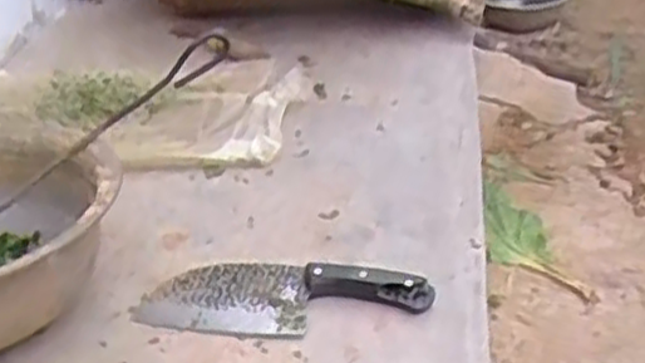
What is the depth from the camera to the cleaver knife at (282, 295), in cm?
78.6
